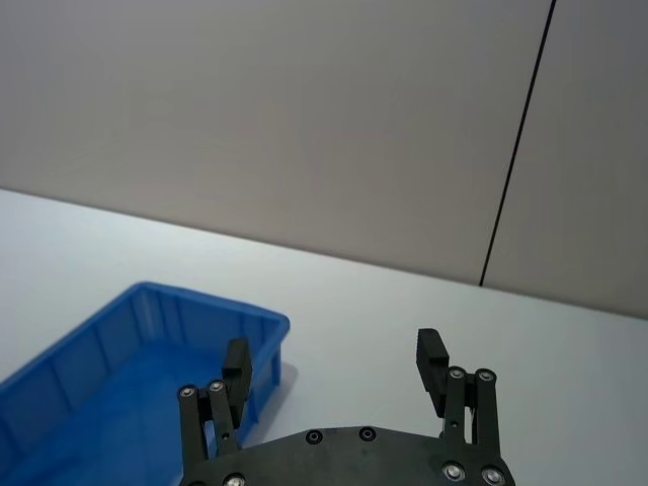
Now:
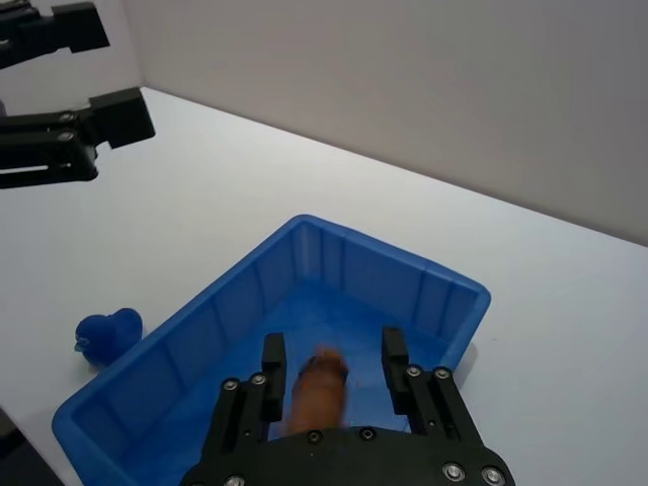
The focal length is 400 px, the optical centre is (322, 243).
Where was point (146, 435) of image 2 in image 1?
out of view
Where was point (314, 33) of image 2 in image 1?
[156, 136]
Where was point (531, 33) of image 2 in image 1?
[315, 132]
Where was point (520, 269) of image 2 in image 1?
[336, 306]
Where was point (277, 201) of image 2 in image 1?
[130, 280]
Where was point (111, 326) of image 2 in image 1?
out of view
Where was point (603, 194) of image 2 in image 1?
[392, 242]
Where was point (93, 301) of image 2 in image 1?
out of view
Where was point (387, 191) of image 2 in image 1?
[231, 260]
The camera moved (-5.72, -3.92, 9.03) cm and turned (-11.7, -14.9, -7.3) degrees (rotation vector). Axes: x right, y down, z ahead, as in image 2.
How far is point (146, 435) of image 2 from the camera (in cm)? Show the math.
Same point in image 1: out of view, so can't triangulate
Estimated depth ≈ 27.9 cm
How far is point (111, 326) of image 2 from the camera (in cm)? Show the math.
Same point in image 1: out of view, so can't triangulate
Estimated depth ≈ 31.4 cm
